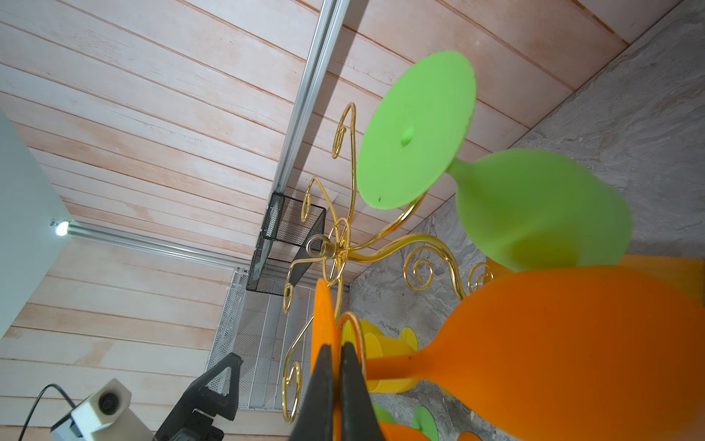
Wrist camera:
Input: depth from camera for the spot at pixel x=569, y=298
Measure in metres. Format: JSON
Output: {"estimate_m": 0.105}
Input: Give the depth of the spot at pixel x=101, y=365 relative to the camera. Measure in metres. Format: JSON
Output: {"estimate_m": 0.662}
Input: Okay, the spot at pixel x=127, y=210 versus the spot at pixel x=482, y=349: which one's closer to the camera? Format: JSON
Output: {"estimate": "spot at pixel x=482, y=349"}
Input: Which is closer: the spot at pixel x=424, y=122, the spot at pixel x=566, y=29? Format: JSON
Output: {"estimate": "spot at pixel x=424, y=122"}
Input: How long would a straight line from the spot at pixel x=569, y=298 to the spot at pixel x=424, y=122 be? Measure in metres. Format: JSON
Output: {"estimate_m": 0.094}
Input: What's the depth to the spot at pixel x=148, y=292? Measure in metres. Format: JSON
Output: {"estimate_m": 0.779}
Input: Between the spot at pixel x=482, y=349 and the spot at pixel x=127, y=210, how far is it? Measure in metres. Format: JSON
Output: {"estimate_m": 0.926}
